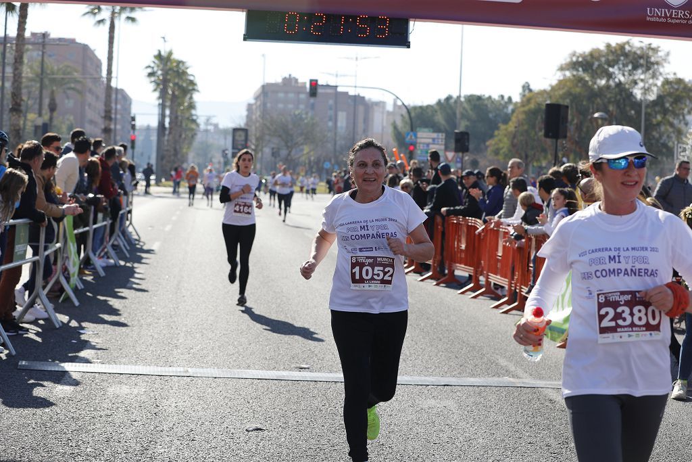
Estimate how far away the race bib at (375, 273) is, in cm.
528.9
